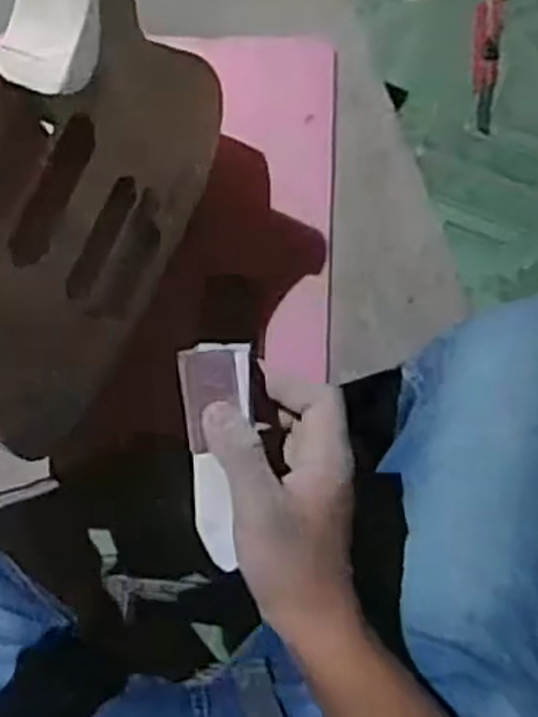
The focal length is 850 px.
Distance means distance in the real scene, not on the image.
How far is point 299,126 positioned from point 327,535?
0.409 metres

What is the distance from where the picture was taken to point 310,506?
425 millimetres

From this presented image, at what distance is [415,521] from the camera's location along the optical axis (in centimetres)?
58.4

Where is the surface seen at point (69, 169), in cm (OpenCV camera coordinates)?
(-10.5, -9.9, 43.8)

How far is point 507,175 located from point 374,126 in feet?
1.589

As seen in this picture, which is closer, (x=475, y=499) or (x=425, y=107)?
(x=475, y=499)

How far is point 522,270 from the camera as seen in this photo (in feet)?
3.765

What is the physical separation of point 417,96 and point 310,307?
590mm

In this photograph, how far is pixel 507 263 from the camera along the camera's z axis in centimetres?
115.6

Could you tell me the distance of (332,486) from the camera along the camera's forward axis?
43.6 centimetres

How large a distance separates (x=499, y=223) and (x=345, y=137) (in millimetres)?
488

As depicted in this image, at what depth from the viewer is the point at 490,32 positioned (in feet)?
3.856

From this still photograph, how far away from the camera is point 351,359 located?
0.713m

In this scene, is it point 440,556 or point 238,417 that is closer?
point 238,417

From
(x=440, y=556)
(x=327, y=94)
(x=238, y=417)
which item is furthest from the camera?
(x=327, y=94)

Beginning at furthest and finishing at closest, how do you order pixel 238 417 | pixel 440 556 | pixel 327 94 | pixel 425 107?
pixel 425 107 → pixel 327 94 → pixel 440 556 → pixel 238 417

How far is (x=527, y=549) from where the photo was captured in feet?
1.844

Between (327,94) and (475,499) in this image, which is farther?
(327,94)

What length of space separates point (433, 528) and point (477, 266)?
66.2cm

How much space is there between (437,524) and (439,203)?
2.268 ft

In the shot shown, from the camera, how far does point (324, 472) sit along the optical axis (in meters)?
0.443

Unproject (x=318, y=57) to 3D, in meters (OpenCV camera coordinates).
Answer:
(0.037, -0.245, 0.720)

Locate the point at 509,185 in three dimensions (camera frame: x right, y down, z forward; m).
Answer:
(0.299, -0.219, 1.158)
